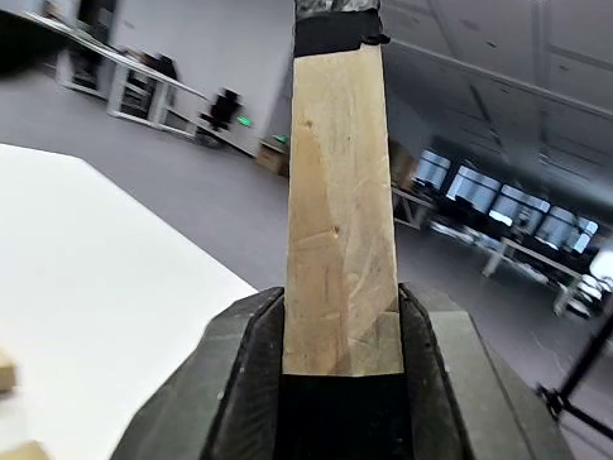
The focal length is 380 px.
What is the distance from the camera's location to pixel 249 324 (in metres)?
0.074

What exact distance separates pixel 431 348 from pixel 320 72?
9.2 centimetres

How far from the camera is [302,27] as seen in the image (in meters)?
0.134

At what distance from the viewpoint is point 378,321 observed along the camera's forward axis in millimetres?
90

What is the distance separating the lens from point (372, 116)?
116 mm

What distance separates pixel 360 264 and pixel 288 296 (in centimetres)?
2.0

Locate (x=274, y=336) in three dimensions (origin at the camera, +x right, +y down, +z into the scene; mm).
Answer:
(-7, 24, 85)

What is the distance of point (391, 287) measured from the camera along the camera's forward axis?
0.093 metres

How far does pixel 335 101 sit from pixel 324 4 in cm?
4.0

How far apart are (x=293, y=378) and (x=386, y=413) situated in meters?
0.023

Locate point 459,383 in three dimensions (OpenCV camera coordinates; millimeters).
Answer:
(24, 24, 57)

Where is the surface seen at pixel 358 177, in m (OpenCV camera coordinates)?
(0.015, -0.014, 0.108)

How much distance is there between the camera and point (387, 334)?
89 mm

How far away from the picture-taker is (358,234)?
101 millimetres

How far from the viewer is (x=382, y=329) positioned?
8.9 cm

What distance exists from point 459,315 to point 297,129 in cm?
7.2

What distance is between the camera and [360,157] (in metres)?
0.111
